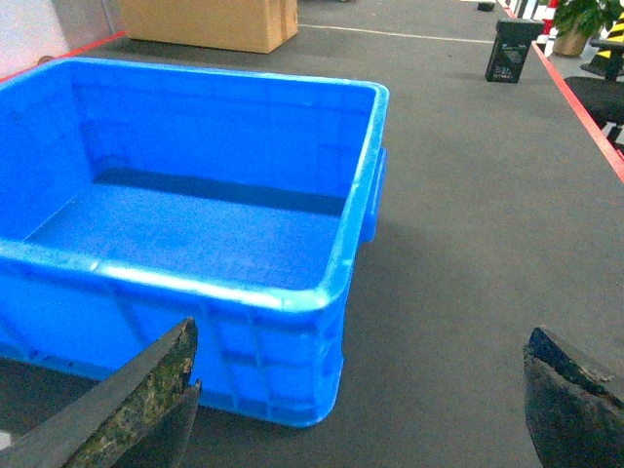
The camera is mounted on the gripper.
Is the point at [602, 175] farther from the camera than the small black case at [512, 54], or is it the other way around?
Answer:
The small black case at [512, 54] is farther.
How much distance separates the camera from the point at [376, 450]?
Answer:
Somewhere near 31.1 cm.
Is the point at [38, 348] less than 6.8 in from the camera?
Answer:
No
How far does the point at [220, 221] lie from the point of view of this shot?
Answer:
It's 51.0 cm away.
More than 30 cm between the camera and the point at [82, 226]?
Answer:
Yes
